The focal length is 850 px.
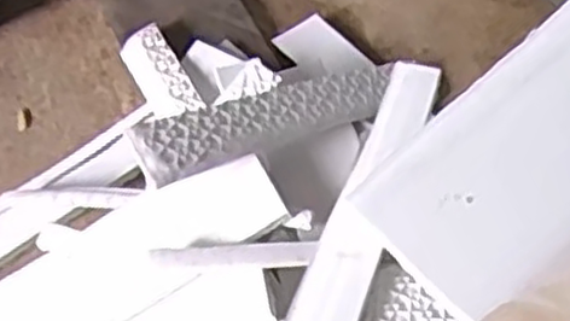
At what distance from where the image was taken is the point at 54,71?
0.865 meters

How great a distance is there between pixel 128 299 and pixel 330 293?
16.5cm

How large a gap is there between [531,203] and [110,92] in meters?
0.431

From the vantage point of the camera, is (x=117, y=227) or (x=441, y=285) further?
(x=117, y=227)

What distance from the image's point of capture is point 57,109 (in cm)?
84.0

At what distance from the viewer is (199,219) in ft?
2.191

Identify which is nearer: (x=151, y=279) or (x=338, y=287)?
(x=338, y=287)

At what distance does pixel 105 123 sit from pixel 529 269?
0.436 meters

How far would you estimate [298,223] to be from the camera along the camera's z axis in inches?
25.30

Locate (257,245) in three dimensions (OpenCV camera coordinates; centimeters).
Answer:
(-1.9, 6.2, 62.5)

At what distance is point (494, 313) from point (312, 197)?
0.663 feet

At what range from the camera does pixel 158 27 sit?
818 mm

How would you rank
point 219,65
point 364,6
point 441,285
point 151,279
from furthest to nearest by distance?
1. point 364,6
2. point 219,65
3. point 151,279
4. point 441,285

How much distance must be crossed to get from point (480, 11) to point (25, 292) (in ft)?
1.564

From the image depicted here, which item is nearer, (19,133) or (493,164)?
(493,164)

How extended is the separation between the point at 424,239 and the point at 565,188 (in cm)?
11.3

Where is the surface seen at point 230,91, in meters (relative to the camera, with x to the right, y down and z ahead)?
(-0.045, -0.057, 0.723)

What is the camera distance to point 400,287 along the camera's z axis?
0.601 metres

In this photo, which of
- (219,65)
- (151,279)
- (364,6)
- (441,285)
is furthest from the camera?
(364,6)

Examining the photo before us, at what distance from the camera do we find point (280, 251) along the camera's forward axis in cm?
62.4

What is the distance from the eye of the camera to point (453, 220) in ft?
1.901

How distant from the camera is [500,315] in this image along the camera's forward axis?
536 millimetres

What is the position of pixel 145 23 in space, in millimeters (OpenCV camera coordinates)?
(-129, -128, 829)
